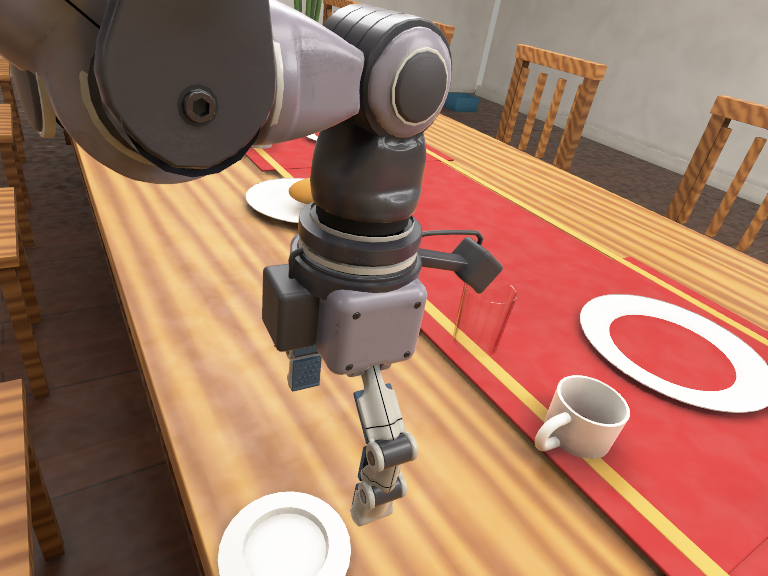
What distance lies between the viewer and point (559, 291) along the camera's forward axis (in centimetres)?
82.1

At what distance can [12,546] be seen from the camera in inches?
25.59

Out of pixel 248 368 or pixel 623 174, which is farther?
pixel 623 174

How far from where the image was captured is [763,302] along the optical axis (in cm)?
91.8

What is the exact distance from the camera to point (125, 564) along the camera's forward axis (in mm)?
1092

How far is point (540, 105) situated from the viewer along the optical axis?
594.6 centimetres

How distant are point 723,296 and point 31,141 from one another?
3.615m

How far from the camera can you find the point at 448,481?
1.596ft

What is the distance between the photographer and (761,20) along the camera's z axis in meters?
4.023

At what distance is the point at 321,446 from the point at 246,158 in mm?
851

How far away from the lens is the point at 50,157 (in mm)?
2906

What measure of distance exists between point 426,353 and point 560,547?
0.887ft

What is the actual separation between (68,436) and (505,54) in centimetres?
635.6

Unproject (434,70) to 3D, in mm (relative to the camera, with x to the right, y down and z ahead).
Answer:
(20, -88, 203)

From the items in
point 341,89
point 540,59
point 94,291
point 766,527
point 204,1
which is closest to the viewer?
point 204,1

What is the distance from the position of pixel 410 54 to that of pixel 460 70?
6.943 m

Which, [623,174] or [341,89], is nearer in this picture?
[341,89]

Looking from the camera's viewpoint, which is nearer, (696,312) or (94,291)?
(696,312)

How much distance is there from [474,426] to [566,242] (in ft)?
1.881

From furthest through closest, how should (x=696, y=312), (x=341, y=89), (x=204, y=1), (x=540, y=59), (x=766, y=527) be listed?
1. (x=540, y=59)
2. (x=696, y=312)
3. (x=766, y=527)
4. (x=341, y=89)
5. (x=204, y=1)

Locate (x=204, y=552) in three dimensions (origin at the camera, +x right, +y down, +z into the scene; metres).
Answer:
(-0.143, 0.210, 0.401)

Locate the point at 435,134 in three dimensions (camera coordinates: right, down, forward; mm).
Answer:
(164, -489, 1609)

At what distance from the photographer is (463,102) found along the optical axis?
5.578m
